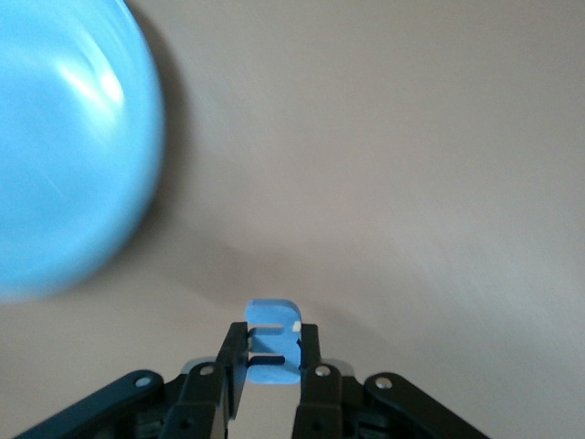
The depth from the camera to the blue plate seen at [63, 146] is 8.1 in.
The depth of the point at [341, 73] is 7.9 in.
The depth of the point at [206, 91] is 8.0 in.
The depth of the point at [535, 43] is 7.7 in.
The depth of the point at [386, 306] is 8.3 in.
